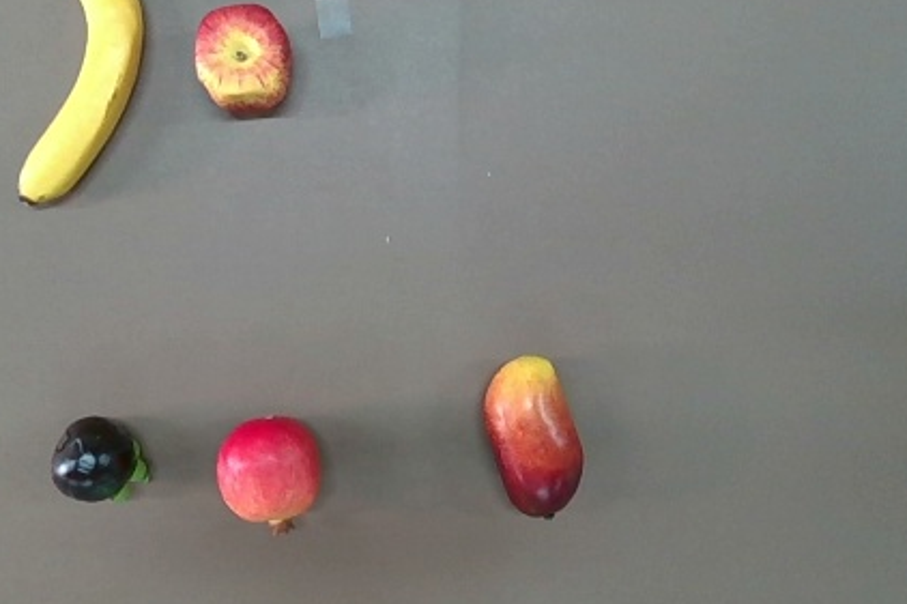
[request] In this wrist-camera shot, is the banana to the right or the left of the red apple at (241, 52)?
[reply] left
[request] To be placed on the banana, does the red apple have to go down or up in the frame?
[reply] down
[request] Is the width of the red apple shorter than 3cm?
[reply] No.
